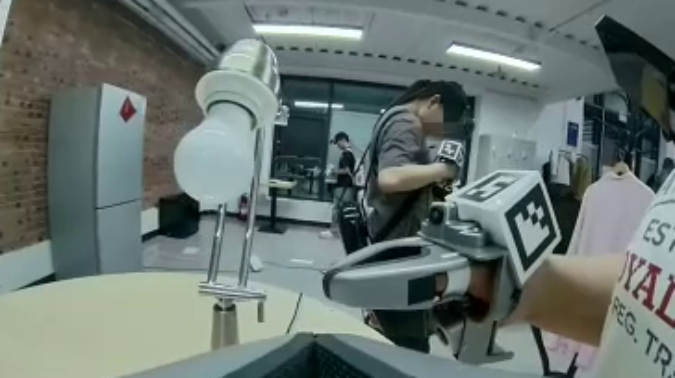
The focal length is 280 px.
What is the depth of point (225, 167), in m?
0.155
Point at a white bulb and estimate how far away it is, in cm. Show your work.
Location: (216, 154)
Edges: (175, 155), (253, 155)
Size in the image = 253 − 175 = 78 px
Real size ≈ 4.6 cm
Depth = focal length × real size ÷ size in the image = 280 × 4.6 ÷ 78 = 16.5 cm
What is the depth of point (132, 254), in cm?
198.2
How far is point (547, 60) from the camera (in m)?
2.769
